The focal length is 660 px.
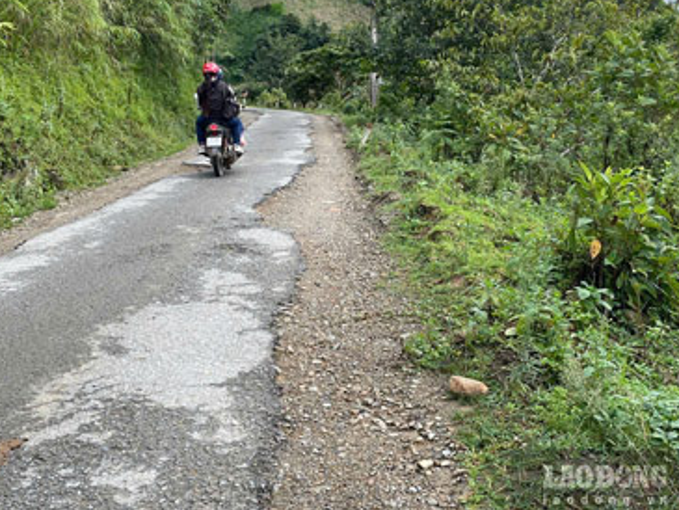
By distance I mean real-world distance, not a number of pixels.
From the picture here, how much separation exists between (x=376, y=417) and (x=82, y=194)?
694 centimetres

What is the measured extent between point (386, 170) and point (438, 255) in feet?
15.7

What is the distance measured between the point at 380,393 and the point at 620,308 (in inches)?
61.7

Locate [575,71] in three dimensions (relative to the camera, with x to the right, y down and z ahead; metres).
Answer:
(3.44, -2.67, 9.61)

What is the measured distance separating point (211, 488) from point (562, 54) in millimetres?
8514

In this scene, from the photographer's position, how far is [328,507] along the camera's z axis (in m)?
2.66

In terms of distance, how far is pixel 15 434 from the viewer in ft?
9.95

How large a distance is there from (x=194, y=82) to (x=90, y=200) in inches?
431

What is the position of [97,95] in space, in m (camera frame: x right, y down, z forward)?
(-4.32, -2.84, 11.57)

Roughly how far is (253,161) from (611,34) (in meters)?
6.96

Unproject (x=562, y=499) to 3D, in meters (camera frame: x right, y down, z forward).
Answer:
(0.85, 0.93, 2.54)

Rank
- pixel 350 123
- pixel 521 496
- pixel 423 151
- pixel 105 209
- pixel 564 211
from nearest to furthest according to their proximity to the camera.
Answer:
pixel 521 496 < pixel 564 211 < pixel 105 209 < pixel 423 151 < pixel 350 123

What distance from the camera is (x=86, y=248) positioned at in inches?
235

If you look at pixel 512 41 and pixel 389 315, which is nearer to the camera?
pixel 389 315

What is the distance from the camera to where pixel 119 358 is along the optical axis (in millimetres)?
3809

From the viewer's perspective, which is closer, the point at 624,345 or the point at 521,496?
the point at 521,496

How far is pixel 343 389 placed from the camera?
3.61 metres

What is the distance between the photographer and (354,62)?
1926cm

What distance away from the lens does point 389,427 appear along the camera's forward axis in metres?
3.26

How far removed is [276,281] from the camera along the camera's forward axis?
17.0 ft

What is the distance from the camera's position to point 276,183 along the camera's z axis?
9360 mm

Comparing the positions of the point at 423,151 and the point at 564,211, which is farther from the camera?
the point at 423,151

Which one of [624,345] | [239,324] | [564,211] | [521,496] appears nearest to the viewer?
[521,496]
